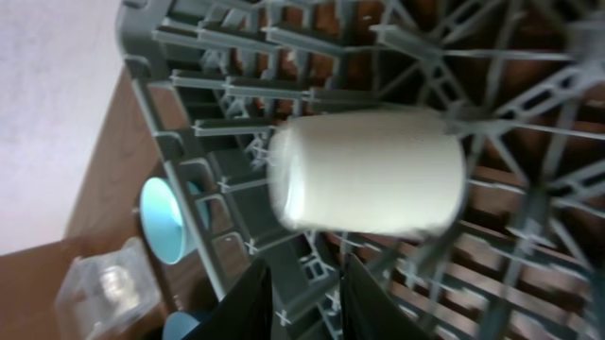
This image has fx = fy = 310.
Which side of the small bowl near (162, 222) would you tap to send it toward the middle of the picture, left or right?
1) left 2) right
1
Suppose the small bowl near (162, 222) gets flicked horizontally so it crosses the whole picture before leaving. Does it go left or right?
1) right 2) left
1
